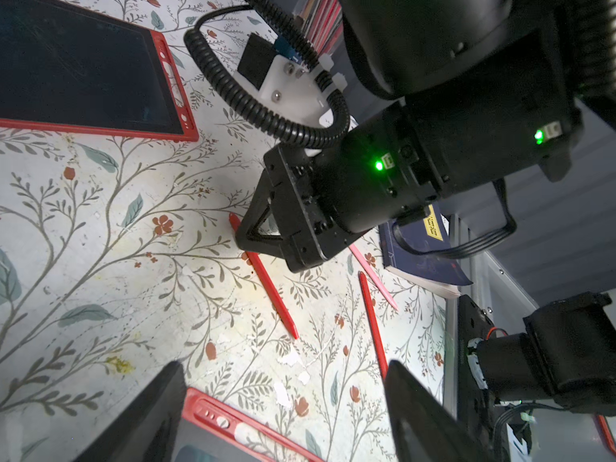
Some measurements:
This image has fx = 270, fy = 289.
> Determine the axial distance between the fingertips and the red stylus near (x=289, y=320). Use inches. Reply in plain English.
Projected onto the approach axis, the distance from the fingertips to the red stylus near (x=289, y=320) comes to 4.1 in.
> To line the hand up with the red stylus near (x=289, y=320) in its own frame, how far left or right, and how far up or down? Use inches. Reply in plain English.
In gripper coordinates, pointing the fingers straight at the red stylus near (x=289, y=320) calls for a shift of 0.2 in to the right and 3.3 in down.
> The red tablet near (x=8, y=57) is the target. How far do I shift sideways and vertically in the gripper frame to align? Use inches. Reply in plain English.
In the tool frame, pointing the fingers straight at the red tablet near (x=8, y=57) calls for a shift of 7.9 in to the left and 3.9 in up.
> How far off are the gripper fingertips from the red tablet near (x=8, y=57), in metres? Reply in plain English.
Distance from the claw tips to the red tablet near (x=8, y=57) is estimated at 0.276 m.
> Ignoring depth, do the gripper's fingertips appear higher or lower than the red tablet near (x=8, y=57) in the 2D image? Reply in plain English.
The gripper's fingertips are lower in the 2D image.
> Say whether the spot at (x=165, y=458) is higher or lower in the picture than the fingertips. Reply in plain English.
In the picture, the spot at (x=165, y=458) appears lower than the fingertips.
